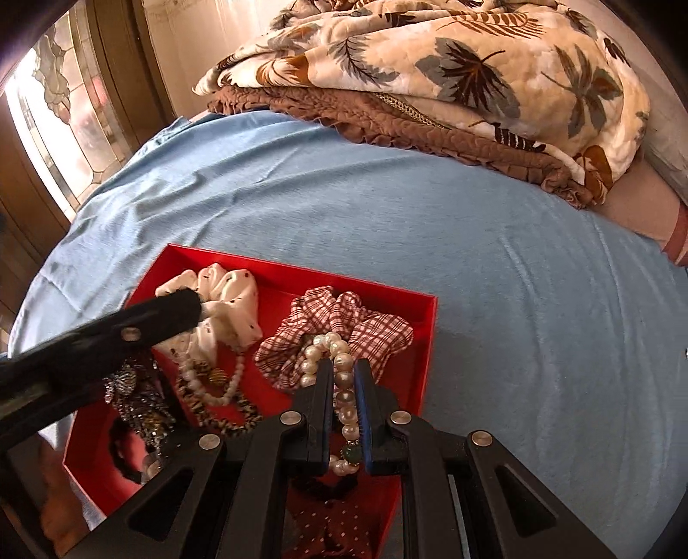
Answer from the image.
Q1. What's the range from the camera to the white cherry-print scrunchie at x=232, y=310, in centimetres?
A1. It's about 17.1 centimetres away.

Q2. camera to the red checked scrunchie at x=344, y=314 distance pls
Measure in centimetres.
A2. 15.9 centimetres or so.

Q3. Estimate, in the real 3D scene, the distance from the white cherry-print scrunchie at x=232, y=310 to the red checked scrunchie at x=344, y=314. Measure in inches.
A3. approx 3.0 inches

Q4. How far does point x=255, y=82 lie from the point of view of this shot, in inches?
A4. It's roughly 13.4 inches from the lens.

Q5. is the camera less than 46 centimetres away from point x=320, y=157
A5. yes

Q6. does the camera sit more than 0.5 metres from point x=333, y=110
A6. no

